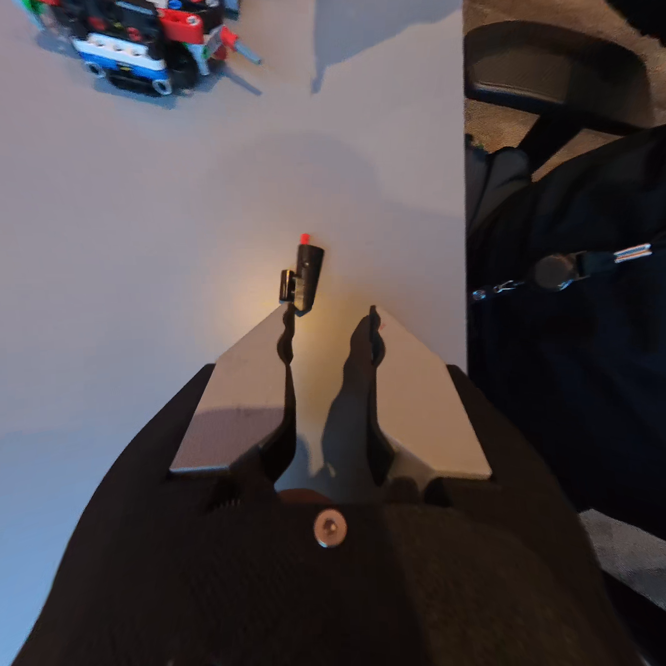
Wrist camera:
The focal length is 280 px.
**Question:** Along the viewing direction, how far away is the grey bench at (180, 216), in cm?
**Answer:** about 15.0 centimeters

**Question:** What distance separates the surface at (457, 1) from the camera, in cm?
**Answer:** about 22.2 centimeters

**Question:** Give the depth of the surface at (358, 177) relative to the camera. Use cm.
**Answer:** about 17.8 centimeters

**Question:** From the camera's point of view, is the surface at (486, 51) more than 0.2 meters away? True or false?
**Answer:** true

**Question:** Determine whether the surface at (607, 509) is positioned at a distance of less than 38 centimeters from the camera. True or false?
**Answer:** true

